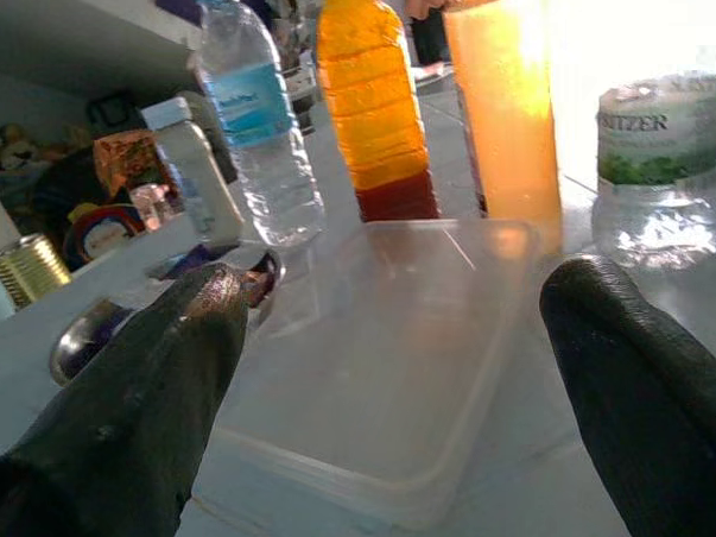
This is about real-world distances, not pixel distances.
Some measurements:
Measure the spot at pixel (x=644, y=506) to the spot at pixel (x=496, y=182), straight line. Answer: They're about 24.3 cm apart.
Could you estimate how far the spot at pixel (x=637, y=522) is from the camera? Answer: 7.2 cm, roughly.
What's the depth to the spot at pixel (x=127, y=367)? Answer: It's 6.2 cm away.
